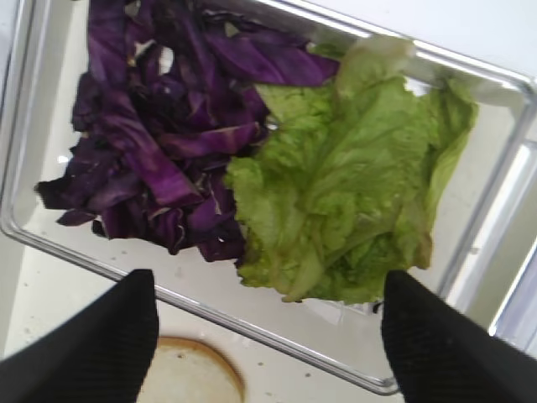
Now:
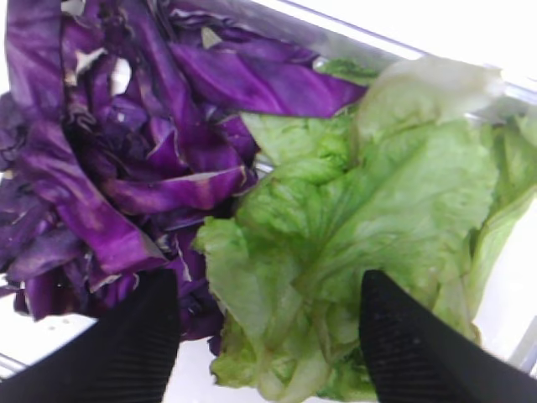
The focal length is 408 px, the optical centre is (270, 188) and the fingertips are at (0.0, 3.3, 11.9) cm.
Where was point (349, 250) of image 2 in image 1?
[333, 174]
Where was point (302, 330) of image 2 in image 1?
[303, 243]
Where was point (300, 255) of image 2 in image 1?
[301, 186]
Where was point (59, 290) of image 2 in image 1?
[124, 220]
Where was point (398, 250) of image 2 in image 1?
[369, 177]
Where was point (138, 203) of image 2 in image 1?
[183, 150]
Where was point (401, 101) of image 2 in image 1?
[363, 68]
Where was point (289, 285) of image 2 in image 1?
[292, 208]
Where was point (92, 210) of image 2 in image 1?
[150, 155]
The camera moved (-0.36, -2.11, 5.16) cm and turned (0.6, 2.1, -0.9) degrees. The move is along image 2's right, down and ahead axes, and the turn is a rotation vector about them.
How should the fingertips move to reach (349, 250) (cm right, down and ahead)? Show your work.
In image 1: (333, 174)
Lens distortion: small
Corrected for the turn = (333, 174) rotated by (-0.6, -2.1, 0.9) degrees = (318, 179)
Disparity in y = 179 − 250 = -71 px
Pixels from centre = 179 − 188 = -9 px
Depth = (focal length × move down − pixels from centre × move ahead) / disparity = (408 × (-2.11) − (-9) × 5.16) / (-71) = (-860.88 − (-46.44)) / (-71) = -814.44 / (-71) = 11.5 cm
Right of the camera = (x − centre x) × depth / focal length = (349 − 270) × 11.5 / 408 = 2.2 cm
Down from the camera = (y − centre y) × depth / focal length = (250 − 188) × 11.5 / 408 = 1.7 cm
From the fingertips = (right, down, depth) − fingertips = (2.2, 1.7, 11.5) − (0.0, 3.3, 11.9) = (2.2, -1.6, -0.4) cm
Would closing now pinch that exact spot? maybe
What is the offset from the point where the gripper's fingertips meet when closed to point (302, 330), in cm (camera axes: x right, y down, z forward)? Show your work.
In image 1: (303, 243)
Lens distortion: small
Corrected for the turn = (303, 243) rotated by (-0.6, -2.1, 0.9) degrees = (287, 248)
Disparity in y = 248 − 330 = -82 px
Pixels from centre = 248 − 188 = 60 px
Depth = (focal length × move down − pixels from centre × move ahead) / disparity = (408 × (-2.11) − 60 × 5.16) / (-82) = (-860.88 − 309.6) / (-82) = -1170.48 / (-82) = 14.3 cm
Right of the camera = (x − centre x) × depth / focal length = (302 − 270) × 14.3 / 408 = 1.1 cm
Down from the camera = (y − centre y) × depth / focal length = (330 − 188) × 14.3 / 408 = 5.0 cm
From the fingertips = (right, down, depth) − fingertips = (1.1, 5.0, 14.3) − (0.0, 3.3, 11.9) = (1.1, 1.7, 2.4) cm
Would closing now pinch that exact spot? no
